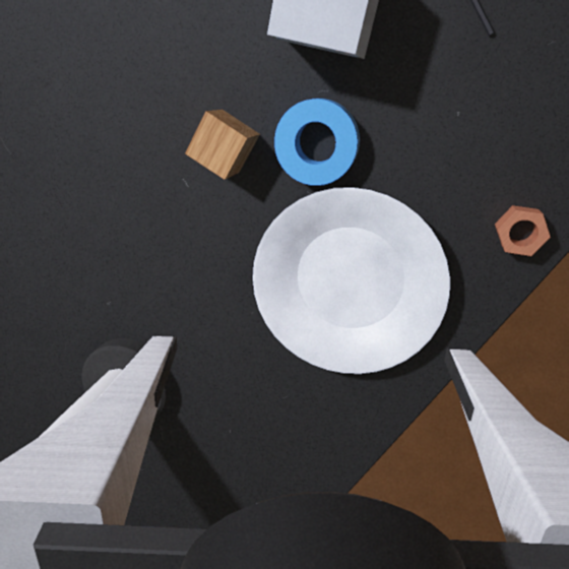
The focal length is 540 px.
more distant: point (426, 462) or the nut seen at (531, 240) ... point (426, 462)
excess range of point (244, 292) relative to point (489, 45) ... 10.8 cm
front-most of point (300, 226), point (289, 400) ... point (300, 226)
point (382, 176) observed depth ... 42.6 cm
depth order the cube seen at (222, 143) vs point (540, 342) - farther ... point (540, 342)
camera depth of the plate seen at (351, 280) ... 45.7 cm
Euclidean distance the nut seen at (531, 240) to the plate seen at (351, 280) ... 14.2 cm
